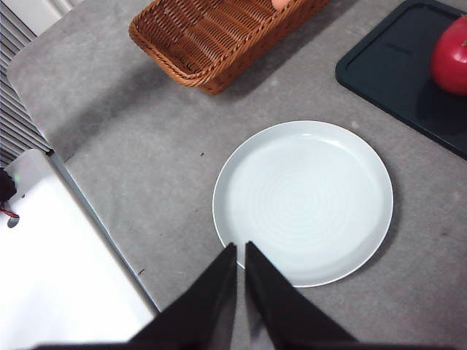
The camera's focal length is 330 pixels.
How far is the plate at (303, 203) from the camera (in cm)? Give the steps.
Physical size ~ 18.6 cm
Edge pixels: (220, 171), (387, 232)
Apparent size = sqrt((387 - 220)**2 + (232 - 171)**2) = 178 px
Depth = focal length * physical size / apparent size = 330 * 18.6 / 178 = 34.5 cm
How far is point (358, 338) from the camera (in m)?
0.291
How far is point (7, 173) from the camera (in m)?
0.492
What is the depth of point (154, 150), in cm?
44.9
